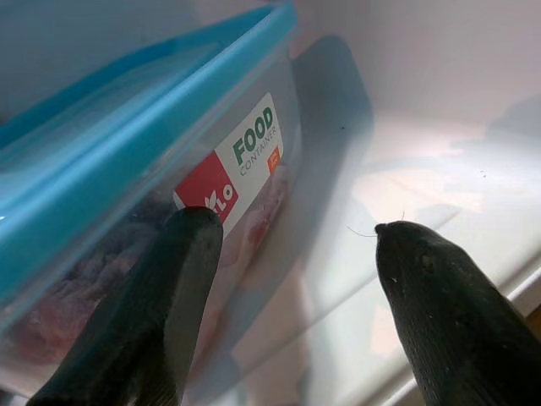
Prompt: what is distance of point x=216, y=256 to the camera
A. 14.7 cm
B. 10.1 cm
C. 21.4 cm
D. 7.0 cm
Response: B

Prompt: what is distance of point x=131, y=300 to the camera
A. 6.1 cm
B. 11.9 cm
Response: A

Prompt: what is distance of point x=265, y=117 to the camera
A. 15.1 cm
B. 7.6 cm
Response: A

